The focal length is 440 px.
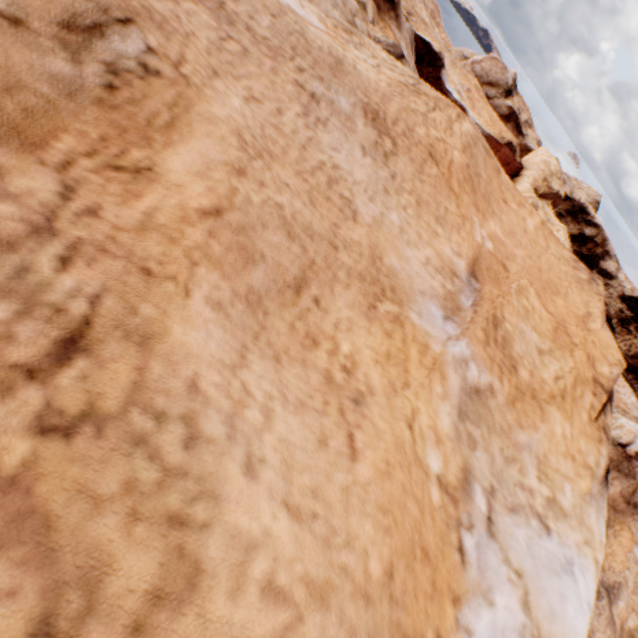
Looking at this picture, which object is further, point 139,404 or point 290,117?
point 290,117

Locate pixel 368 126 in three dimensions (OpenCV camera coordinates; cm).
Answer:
(84, -325, 725)

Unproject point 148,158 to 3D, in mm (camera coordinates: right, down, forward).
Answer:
(-1705, -1623, 4394)

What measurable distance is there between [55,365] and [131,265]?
3.38 ft

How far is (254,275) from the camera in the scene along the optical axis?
14.7ft

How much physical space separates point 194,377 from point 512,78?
2341 inches

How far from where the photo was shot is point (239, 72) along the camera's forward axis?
579cm

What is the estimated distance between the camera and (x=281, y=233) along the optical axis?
16.6ft

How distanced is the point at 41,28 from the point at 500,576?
720cm

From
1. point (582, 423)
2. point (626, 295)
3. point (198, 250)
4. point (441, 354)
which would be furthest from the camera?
point (626, 295)

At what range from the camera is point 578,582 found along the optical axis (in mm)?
5515

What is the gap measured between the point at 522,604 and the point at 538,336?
15.2ft

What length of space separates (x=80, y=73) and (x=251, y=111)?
2.01 meters

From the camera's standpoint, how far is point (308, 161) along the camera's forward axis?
19.8ft

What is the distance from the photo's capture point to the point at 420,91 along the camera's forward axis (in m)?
9.08

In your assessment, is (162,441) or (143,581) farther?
(162,441)

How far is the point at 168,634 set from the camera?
2269 millimetres

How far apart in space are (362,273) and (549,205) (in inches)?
1693

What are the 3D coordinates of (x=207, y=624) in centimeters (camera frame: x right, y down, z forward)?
(-57, 156, 233)

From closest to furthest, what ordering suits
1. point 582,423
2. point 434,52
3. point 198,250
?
point 198,250 < point 582,423 < point 434,52

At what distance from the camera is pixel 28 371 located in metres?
2.79

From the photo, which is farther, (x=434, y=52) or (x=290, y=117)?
(x=434, y=52)

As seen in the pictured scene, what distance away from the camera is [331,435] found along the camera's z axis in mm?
3836
